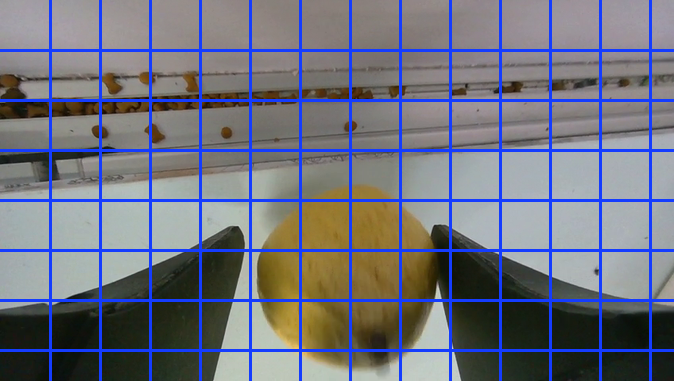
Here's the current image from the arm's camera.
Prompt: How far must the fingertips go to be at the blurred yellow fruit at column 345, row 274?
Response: Approximately 3.7 cm.

